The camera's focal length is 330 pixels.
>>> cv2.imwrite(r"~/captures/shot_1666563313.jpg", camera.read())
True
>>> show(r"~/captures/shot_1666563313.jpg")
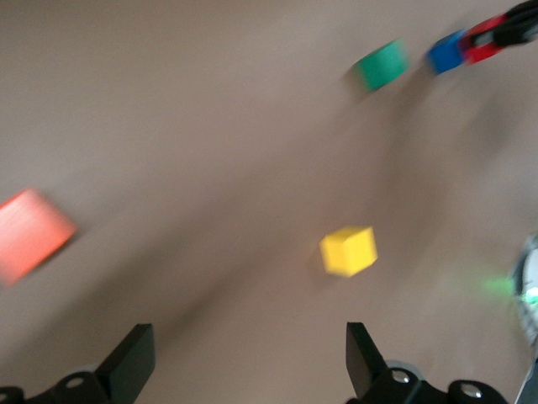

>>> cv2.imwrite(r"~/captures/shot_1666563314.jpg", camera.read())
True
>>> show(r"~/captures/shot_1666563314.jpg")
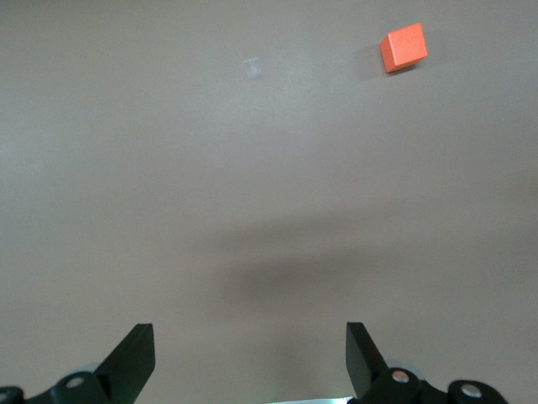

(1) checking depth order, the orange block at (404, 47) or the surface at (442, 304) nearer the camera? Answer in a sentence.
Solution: It looks like the orange block at (404, 47) is nearer.
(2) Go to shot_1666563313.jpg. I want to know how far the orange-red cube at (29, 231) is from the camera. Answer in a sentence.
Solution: I'd say 0.258 m.
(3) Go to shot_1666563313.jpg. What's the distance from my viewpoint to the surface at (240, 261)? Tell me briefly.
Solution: Around 0.398 m.
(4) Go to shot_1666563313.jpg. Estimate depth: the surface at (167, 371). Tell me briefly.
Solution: 0.348 m or so.
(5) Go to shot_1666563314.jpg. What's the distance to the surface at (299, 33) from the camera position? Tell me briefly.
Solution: 0.527 m.
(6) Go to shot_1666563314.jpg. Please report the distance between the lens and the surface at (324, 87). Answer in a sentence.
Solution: The surface at (324, 87) sits about 0.539 m away.
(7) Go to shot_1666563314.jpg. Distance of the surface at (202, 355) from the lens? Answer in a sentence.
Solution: It's about 0.638 m away.
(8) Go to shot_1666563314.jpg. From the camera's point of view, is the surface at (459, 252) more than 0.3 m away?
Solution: Yes.
